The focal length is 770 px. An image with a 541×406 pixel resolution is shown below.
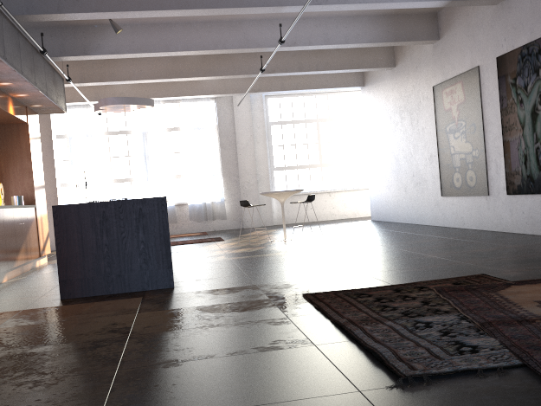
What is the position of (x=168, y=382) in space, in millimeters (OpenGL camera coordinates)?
(-503, -891, -3861)

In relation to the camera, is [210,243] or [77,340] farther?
[210,243]

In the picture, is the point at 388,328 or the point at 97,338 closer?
the point at 388,328

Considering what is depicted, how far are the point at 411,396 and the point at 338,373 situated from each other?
1.95ft

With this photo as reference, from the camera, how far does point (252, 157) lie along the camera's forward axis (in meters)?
21.9

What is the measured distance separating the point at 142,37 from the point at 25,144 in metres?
2.66

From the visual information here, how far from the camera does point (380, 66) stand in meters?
16.7

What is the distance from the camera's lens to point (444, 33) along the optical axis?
13.6 meters

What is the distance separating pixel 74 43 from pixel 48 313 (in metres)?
7.29

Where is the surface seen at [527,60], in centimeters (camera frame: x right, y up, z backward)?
(360, 201, -1050)

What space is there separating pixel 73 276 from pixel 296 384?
4.97m

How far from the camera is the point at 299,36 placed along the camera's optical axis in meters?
13.6

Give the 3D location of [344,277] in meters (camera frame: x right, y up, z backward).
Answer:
(0.74, -0.75, -7.64)

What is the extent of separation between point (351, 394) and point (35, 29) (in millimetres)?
11298

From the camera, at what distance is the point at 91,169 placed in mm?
21419

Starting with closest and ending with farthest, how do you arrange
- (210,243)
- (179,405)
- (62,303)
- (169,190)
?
(179,405)
(62,303)
(210,243)
(169,190)

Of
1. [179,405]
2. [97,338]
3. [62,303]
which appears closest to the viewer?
[179,405]

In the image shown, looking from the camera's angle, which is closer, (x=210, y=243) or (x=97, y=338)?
(x=97, y=338)

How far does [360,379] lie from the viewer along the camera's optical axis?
3516 mm

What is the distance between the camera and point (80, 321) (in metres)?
6.29

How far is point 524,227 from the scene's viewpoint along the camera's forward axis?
11.0m

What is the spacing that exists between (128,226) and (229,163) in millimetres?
13929

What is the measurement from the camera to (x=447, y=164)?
1400 cm
